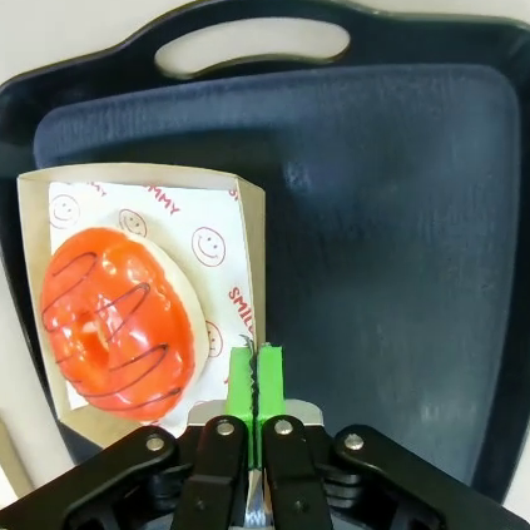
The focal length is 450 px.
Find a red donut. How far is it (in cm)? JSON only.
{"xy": [114, 323], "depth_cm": 17.5}
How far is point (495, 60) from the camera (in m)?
0.171
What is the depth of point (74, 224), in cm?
19.7
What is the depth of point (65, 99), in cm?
21.0
